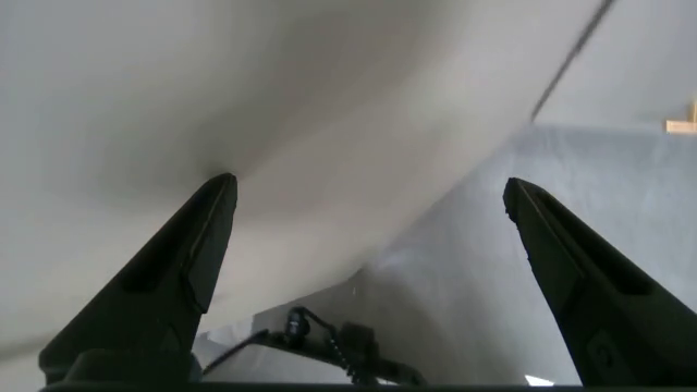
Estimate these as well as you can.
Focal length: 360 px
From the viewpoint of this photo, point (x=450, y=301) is 25.5 inches away.
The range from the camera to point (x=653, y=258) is 21.9 inches.
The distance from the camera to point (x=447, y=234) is 25.9 inches.
